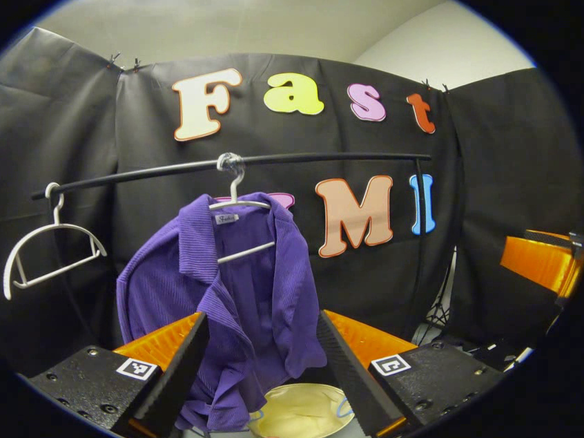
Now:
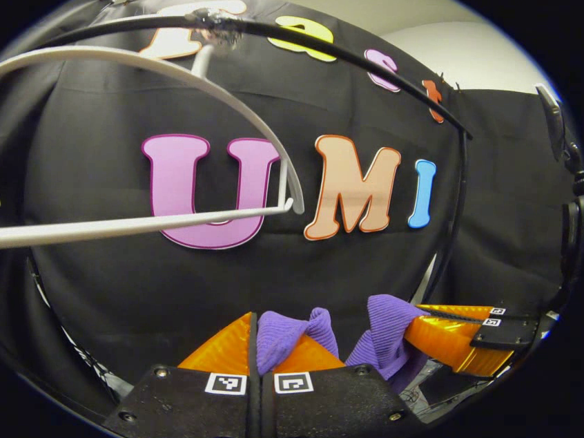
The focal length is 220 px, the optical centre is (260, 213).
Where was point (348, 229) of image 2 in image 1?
[355, 246]
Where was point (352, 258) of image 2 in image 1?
[366, 266]
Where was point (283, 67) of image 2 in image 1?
[282, 128]
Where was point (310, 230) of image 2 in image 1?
[323, 251]
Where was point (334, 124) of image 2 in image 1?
[329, 167]
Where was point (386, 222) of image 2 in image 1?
[390, 234]
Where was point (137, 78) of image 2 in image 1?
[178, 154]
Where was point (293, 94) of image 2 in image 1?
[294, 151]
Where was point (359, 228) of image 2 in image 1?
[365, 243]
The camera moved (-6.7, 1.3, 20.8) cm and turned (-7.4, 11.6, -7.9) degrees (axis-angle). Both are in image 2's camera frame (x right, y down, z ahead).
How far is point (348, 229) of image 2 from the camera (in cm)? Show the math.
Same point in image 1: (355, 246)
Lens distortion: too large to triangulate
Depth by eye ≈ 54.4 cm
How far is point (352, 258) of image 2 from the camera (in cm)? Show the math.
Same point in image 1: (366, 266)
Lens distortion: too large to triangulate
Depth by eye ≈ 57.7 cm
